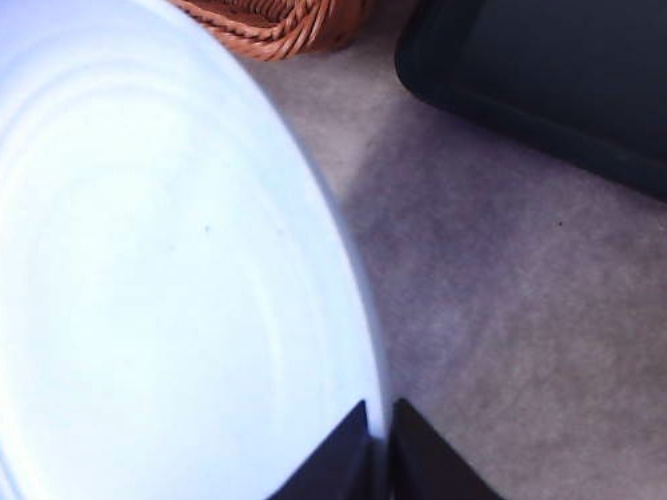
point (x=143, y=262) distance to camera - 0.176 meters
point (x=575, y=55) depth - 0.257 meters
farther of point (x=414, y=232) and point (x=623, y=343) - point (x=414, y=232)
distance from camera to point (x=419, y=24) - 0.304 meters
